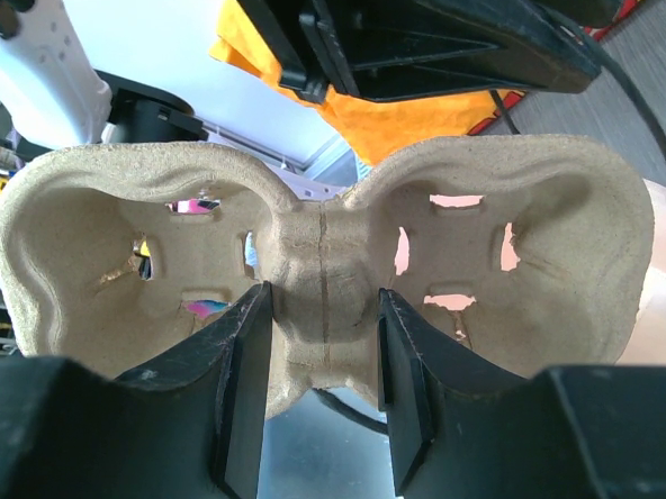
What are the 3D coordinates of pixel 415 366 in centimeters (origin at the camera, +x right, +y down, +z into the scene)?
(1.6, 2.2, 8.4)

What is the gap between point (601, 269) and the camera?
5.91 inches

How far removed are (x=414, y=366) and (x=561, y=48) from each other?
0.354 ft

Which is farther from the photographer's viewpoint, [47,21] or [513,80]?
[47,21]

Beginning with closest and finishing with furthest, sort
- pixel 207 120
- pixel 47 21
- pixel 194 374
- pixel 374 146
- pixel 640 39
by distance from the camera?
pixel 194 374
pixel 47 21
pixel 640 39
pixel 374 146
pixel 207 120

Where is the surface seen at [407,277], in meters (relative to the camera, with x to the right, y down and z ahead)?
(0.032, 0.012, 0.186)

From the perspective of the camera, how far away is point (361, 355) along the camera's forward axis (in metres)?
0.154

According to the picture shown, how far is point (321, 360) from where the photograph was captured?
15.4 centimetres

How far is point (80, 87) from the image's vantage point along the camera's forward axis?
0.301 meters

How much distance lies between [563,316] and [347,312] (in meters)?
0.087

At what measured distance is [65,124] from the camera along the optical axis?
0.319 m

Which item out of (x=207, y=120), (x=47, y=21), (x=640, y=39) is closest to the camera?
(x=47, y=21)

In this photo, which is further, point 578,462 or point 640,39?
point 640,39

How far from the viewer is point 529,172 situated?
130mm

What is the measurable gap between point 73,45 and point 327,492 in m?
0.626

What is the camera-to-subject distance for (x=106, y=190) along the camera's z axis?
13.2 cm

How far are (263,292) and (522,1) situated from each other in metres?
0.110

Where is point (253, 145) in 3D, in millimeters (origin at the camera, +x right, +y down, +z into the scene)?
(-159, -209, 881)

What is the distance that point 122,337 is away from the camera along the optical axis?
0.558 feet

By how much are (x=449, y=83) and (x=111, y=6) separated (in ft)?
2.113

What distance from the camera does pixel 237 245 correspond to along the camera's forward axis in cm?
18.0

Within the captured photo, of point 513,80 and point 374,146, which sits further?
point 374,146

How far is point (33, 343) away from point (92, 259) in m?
0.033
